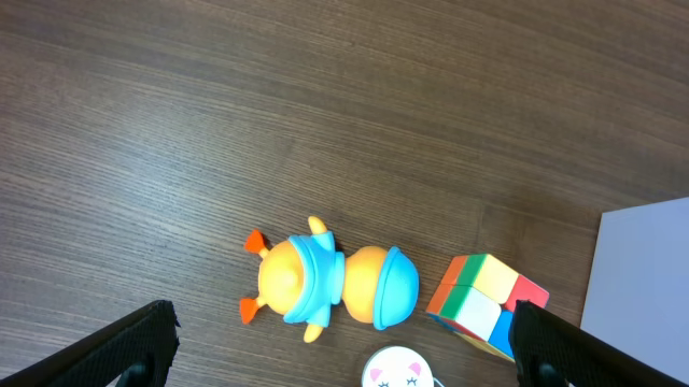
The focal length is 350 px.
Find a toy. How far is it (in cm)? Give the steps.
Position in the image: (309, 278)
Opposite edges: (260, 264), (412, 310)
Size in pixels = sqrt((412 - 260)^2 + (310 - 264)^2) = 159 px
Real size: about 10.0 cm
Distance from the camera = focal length * real size / size in pixels = 350 * 10.0 / 159 = 22.0 cm
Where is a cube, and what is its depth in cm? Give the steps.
Position in the image: (528, 291)
Opposite edges: (511, 290), (544, 307)
Size in pixels = sqrt((544 - 511)^2 + (307 - 290)^2) = 37 px
Real size: about 2.4 cm
Distance from the camera = focal length * real size / size in pixels = 350 * 2.4 / 37 = 22.7 cm
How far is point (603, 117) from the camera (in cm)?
32.5
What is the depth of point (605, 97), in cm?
33.2
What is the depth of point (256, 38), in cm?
29.8
